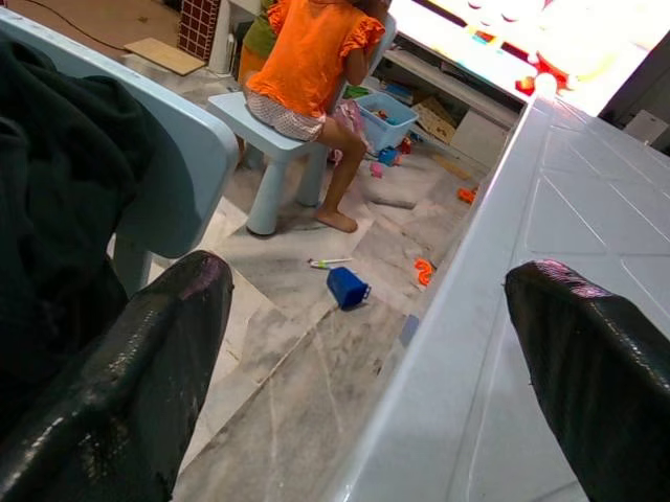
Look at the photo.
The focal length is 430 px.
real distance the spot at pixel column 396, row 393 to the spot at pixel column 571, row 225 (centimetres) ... 24.7
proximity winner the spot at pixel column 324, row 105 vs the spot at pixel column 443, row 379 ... spot at pixel column 443, row 379
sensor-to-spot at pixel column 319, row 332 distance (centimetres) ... 108.7
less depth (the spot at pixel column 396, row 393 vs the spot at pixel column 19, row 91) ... spot at pixel column 396, row 393
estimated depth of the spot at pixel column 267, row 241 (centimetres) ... 125.2
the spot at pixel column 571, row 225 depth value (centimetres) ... 32.3
